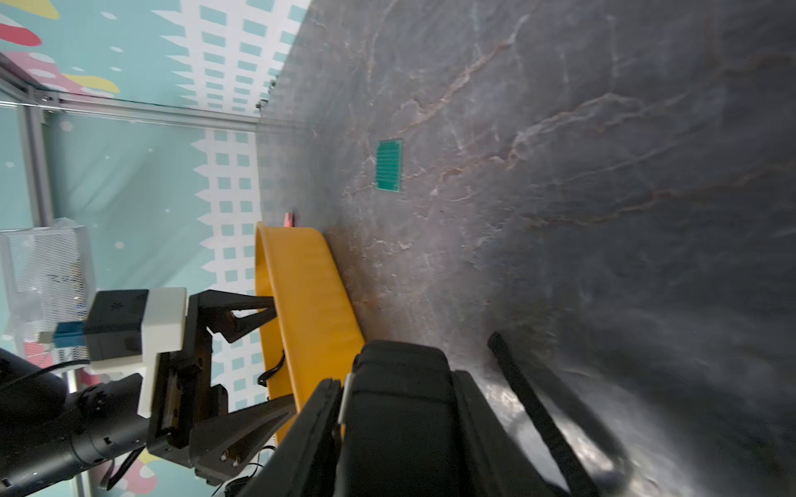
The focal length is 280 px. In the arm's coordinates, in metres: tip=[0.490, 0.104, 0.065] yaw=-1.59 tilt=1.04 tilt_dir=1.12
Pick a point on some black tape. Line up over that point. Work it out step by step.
Black tape: pixel (400, 408)
Going straight down, the gripper lands at: (494, 357)
Gap right in the picture ≈ 0.019 m (measured in the arm's xy plane; from this camera angle, the point appears left of the landing spot)
Gap up in the picture ≈ 0.011 m (measured in the arm's xy plane; from this camera angle, the point appears below the landing spot)
Picture right, in the arm's axes = (cos(yaw), sin(yaw)) = (cos(-1.59), sin(-1.59)) = (-0.019, -1.000)
Picture up, in the arm's axes = (-sin(yaw), cos(yaw)) = (1.000, -0.019)
Move = gap right × picture right + gap up × picture up = 0.019 × (-0.019, -1.000) + 0.011 × (1.000, -0.019) = (0.011, -0.019) m
Target = tip + move = (0.490, 0.104) + (0.011, -0.019) = (0.501, 0.085) m
Distance to move = √(0.011² + (-0.019)²) = 0.022 m
Lined up before moving (within 0.02 m)? 0.022 ≥ 0.02, so no
